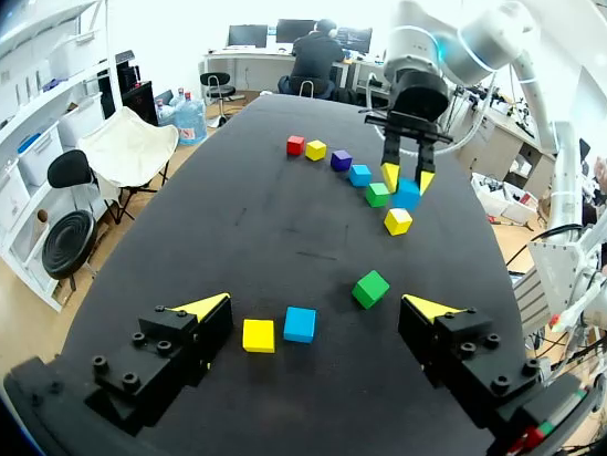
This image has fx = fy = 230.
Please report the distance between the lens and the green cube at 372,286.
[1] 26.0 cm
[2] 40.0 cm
1
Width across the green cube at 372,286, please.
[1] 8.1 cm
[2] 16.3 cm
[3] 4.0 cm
3
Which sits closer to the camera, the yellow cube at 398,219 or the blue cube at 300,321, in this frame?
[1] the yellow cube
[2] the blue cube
2
